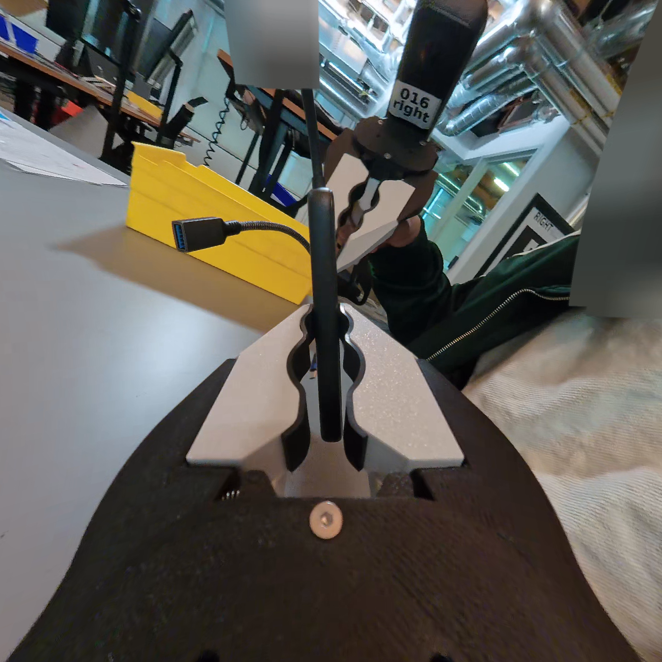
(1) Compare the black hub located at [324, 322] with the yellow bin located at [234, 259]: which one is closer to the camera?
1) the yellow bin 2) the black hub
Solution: 2
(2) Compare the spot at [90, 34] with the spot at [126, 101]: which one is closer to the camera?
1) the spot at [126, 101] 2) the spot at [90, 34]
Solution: 2
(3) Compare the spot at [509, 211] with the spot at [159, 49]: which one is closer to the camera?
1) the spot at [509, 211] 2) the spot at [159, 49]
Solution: 2
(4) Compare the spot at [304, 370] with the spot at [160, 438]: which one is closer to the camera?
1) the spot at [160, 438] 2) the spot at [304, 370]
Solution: 1
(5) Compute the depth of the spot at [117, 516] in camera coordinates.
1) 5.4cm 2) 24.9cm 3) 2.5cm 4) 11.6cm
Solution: 1
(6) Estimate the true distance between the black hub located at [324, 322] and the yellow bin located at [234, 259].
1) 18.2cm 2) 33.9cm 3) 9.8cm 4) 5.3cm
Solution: 2
